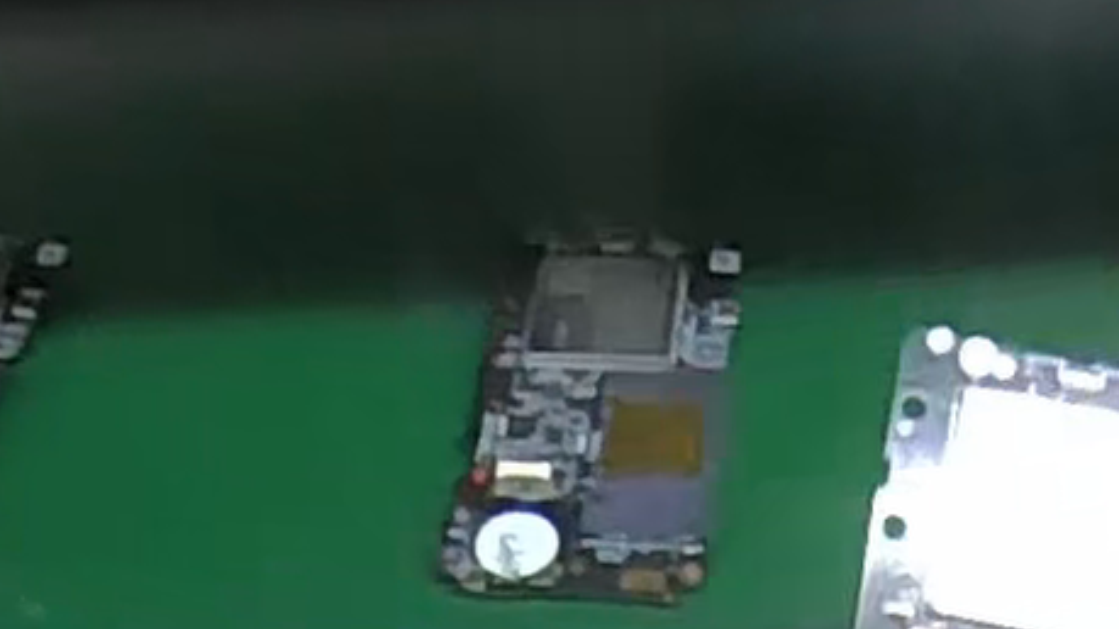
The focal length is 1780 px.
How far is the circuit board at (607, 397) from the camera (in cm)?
46.6
